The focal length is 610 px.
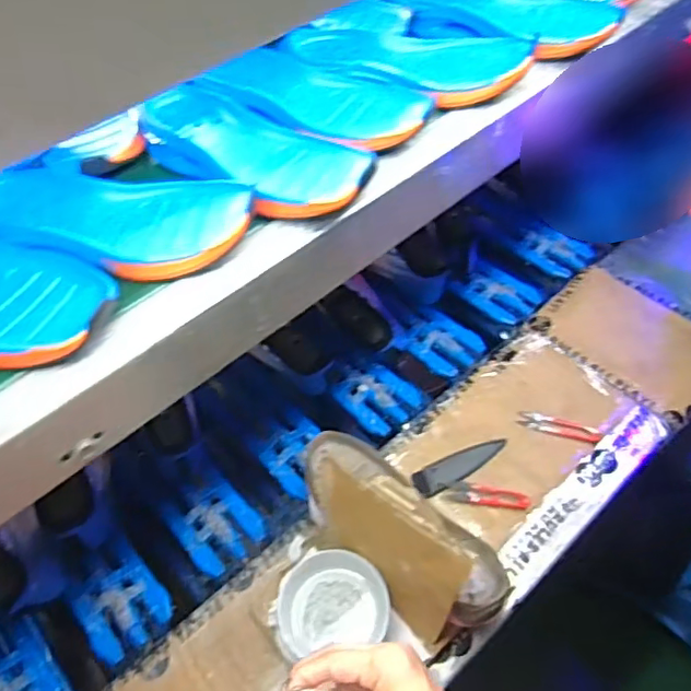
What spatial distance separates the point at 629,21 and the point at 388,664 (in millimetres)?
707

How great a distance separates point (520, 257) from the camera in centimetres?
105.3

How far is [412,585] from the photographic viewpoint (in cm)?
61.0

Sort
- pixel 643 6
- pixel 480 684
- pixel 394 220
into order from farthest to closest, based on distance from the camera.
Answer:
1. pixel 480 684
2. pixel 643 6
3. pixel 394 220

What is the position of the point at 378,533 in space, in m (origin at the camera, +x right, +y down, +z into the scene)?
(0.033, 0.184, 0.600)

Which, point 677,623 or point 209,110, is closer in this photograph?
point 209,110

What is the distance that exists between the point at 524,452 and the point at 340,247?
0.40 metres

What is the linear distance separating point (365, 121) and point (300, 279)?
0.533 feet

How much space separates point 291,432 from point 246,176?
437mm

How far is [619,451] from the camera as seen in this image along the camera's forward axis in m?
0.78

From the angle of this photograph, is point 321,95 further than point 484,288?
No

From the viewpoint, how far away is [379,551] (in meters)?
0.61

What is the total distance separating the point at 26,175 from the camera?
0.50 meters

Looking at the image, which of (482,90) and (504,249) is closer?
(482,90)

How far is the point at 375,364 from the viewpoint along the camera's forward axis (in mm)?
925

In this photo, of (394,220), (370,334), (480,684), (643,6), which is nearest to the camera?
(394,220)

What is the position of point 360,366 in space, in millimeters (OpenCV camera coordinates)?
(22, 32, 926)

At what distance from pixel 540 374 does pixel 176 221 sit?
560mm

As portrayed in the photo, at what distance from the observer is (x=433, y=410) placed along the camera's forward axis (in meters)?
0.83

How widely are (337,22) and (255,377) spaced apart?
49.4 centimetres

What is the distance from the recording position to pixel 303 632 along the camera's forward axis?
637 millimetres

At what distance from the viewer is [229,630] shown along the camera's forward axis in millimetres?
670

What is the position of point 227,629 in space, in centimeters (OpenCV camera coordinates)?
(-12.9, 31.1, 67.1)
